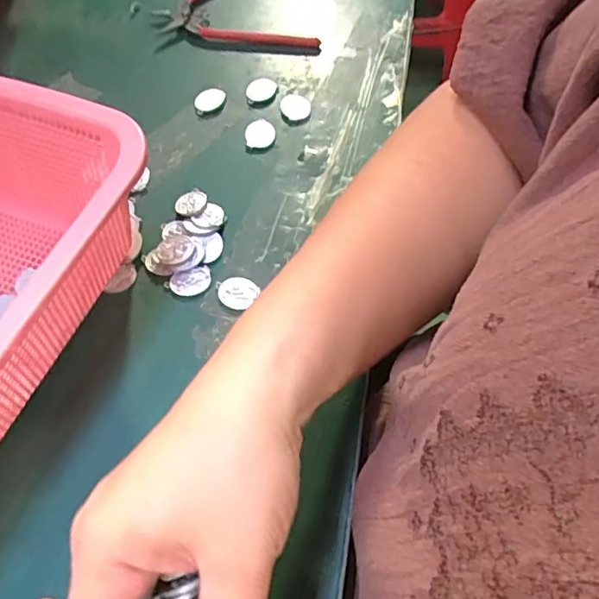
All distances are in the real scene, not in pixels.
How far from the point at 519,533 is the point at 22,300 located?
27.5 cm

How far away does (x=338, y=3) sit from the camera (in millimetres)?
488

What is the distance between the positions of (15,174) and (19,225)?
0.111ft

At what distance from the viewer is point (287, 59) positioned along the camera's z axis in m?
0.455

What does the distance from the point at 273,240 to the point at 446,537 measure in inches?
9.02

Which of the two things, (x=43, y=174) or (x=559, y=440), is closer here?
(x=559, y=440)

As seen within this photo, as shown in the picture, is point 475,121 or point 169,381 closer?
point 475,121

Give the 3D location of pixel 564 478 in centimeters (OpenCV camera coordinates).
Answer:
(6.7, 4.5, 14.3)

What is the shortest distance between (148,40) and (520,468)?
0.465 metres

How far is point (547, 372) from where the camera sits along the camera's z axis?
5.94 inches

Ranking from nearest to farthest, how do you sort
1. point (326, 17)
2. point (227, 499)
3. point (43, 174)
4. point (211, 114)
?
point (227, 499) < point (43, 174) < point (211, 114) < point (326, 17)

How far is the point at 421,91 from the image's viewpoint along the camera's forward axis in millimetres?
1519

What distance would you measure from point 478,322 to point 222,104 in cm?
31.4

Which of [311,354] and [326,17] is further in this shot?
[326,17]

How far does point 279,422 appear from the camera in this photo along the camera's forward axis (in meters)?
0.191

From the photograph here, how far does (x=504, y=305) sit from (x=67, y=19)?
489mm

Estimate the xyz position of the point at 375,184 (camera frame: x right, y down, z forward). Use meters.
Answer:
(0.035, -0.053, 0.259)

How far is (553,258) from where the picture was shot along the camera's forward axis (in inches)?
6.54

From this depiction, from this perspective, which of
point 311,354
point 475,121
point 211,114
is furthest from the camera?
point 211,114

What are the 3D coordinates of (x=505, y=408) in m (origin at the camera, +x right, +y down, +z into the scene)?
(0.058, 0.031, 0.159)

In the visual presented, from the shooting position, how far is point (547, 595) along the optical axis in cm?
13.9

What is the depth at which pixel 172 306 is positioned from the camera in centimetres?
34.4

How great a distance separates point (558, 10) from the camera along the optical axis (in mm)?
245
